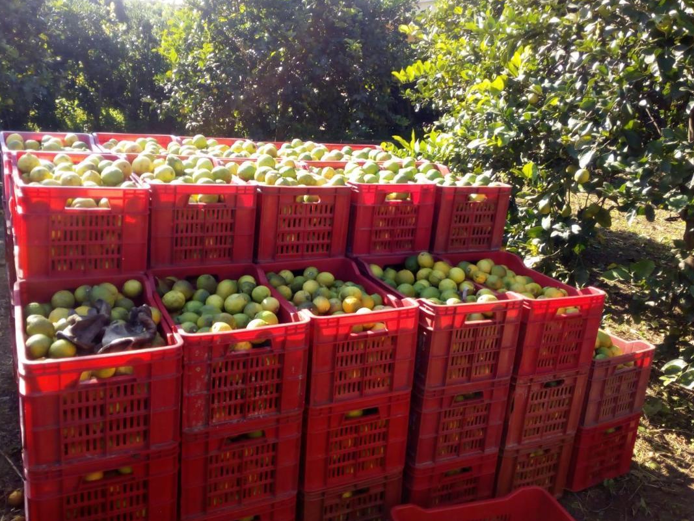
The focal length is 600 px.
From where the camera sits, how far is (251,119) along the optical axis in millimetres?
10483

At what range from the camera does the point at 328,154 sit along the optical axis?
493cm

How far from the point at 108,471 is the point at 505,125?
3.69 m

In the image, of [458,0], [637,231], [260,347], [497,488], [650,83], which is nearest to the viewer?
[260,347]

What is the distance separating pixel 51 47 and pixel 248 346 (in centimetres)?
1165

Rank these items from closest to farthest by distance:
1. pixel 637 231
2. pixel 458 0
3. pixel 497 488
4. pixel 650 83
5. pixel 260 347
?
pixel 260 347
pixel 497 488
pixel 650 83
pixel 458 0
pixel 637 231

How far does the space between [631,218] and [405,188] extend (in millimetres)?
1425

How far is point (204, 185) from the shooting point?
10.2 feet

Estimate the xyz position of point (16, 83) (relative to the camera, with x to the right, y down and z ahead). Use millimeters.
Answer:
(-4983, -2668, 8897)

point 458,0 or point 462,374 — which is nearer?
point 462,374

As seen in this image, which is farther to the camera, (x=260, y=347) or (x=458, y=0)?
(x=458, y=0)

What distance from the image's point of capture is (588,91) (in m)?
4.05

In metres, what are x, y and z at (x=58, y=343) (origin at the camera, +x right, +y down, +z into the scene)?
(-1.19, 0.34, 2.46)

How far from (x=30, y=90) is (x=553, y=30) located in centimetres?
784

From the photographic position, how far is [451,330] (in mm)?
2973

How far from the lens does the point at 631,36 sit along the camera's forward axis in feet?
12.9

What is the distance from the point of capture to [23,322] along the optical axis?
2.67 m

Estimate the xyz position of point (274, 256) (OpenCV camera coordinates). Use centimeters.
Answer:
(-42, -2, 345)

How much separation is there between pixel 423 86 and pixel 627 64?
251 cm

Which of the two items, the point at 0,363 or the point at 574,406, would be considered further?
the point at 0,363

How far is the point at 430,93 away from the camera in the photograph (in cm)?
632

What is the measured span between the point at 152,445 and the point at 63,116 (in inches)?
502

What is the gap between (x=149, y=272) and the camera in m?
3.12
